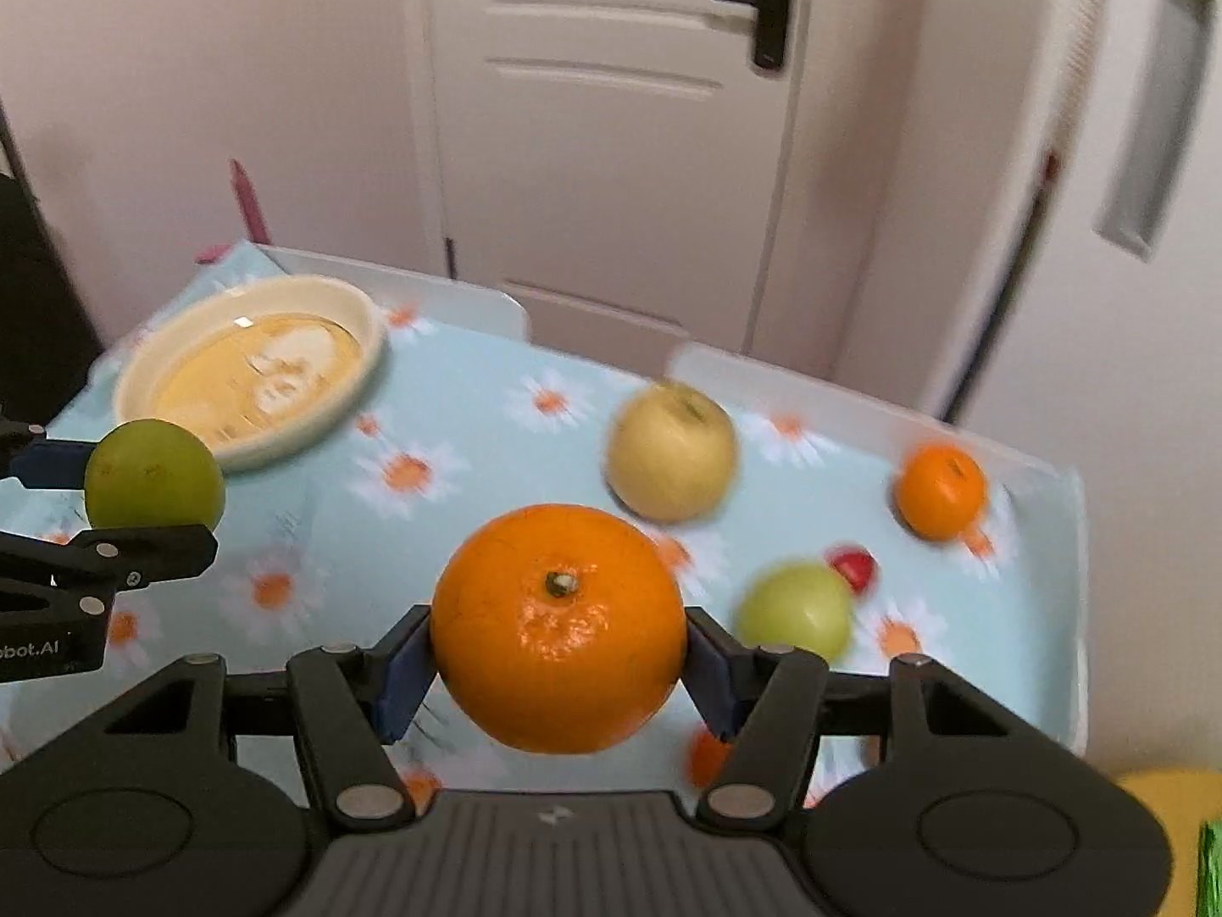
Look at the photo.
Q1. How wide does the large orange at pixel 555,611 measure in inches? Round it. Reply in plain English.
A1. The large orange at pixel 555,611 is roughly 2 inches across.

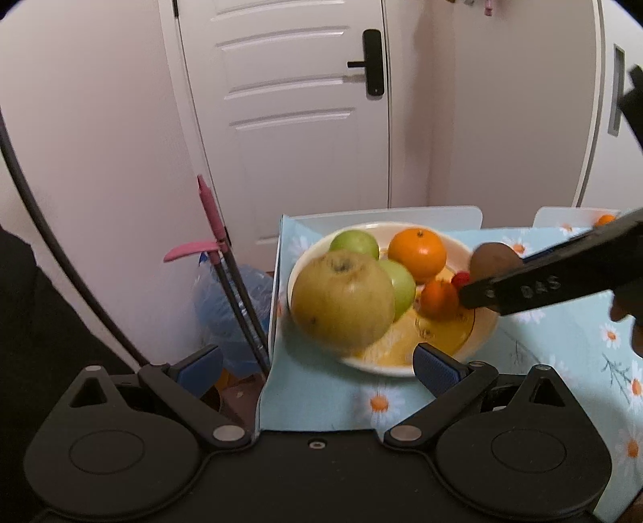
Q2. How wide does the yellow pear at pixel 342,300 measure in inches? Round it. Reply in plain English.
A2. The yellow pear at pixel 342,300 is roughly 3 inches across.

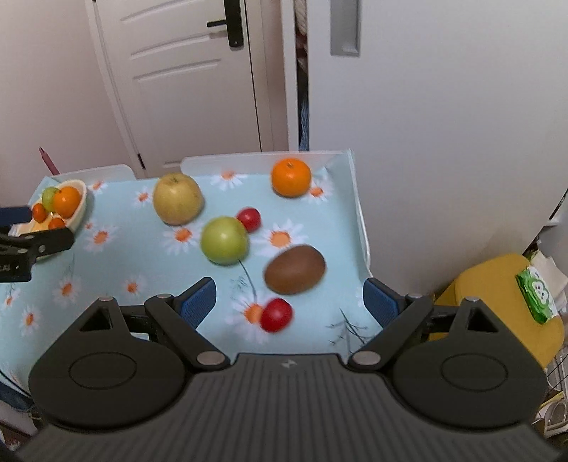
Q3. How wide does the round green apple at pixel 223,236 measure in inches? Round it. Reply in plain English.
A3. The round green apple at pixel 223,236 is roughly 2 inches across.

